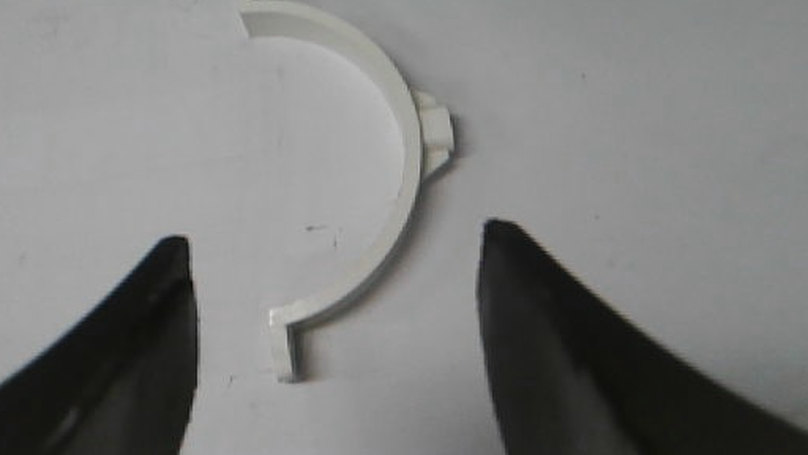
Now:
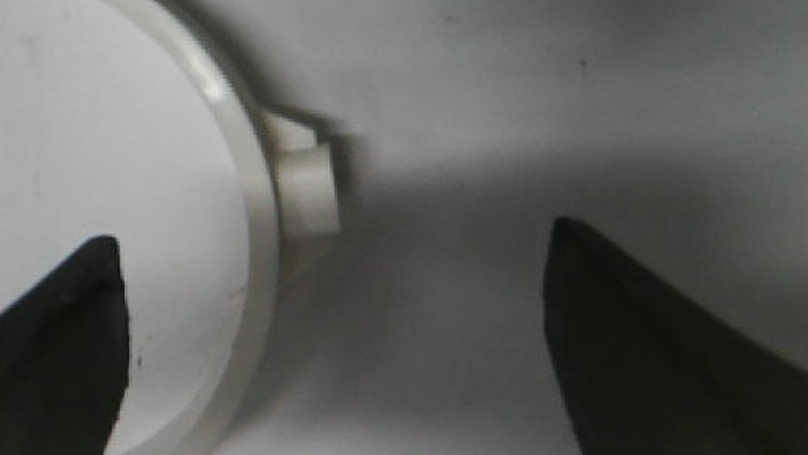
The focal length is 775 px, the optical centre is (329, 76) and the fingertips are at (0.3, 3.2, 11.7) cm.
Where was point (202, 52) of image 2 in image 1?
[383, 54]
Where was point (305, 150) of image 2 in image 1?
[435, 108]
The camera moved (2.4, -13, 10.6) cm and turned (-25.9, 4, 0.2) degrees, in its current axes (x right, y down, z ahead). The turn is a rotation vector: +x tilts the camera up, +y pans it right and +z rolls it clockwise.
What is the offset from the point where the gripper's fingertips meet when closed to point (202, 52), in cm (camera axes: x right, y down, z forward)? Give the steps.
In image 1: (383, 54)
Lens distortion: small
Corrected for the turn = (383, 54) rotated by (25.9, -4, -0.2) degrees = (330, -328)
Parallax in y = -328 - 52 = -380 px
Pixels from centre = -328 - 76 = -404 px
Depth = (focal length * move down - pixels from centre * move ahead) / parallax = (775 * (-13) - (-404) * 10.6) / (-380) = (-10075 - (-4282.4)) / (-380) = -5792.6 / (-380) = 15.2 cm
Right of the camera = (x - centre x) * depth / focal length = (202 - 329) * 15.2 / 775 = -2.5 cm
Down from the camera = (y - centre y) * depth / focal length = (52 - 76) * 15.2 / 775 = -0.5 cm
Offset = (right, down, depth) - fingertips = (-2.5, -0.5, 15.2) - (0.3, 3.2, 11.7) = (-2.8, -3.7, 3.5) cm
Between the fingers? no
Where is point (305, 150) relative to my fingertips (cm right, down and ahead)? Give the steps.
In image 1: (435, 108)
Lens distortion: small
Corrected for the turn = (435, 108) rotated by (25.9, -4, -0.2) degrees = (386, -261)
Parallax in y = -261 - 150 = -411 px
Pixels from centre = -261 - 76 = -337 px
Depth = (focal length * move down - pixels from centre * move ahead) / parallax = (775 * (-13) - (-337) * 10.6) / (-411) = (-10075 - (-3572.2)) / (-411) = -6502.8 / (-411) = 15.8 cm
Right of the camera = (x - centre x) * depth / focal length = (305 - 329) * 15.8 / 775 = -0.5 cm
Down from the camera = (y - centre y) * depth / focal length = (150 - 76) * 15.8 / 775 = 1.5 cm
Offset = (right, down, depth) - fingertips = (-0.5, 1.5, 15.8) - (0.3, 3.2, 11.7) = (-0.8, -1.7, 4.1) cm
Between the fingers? no
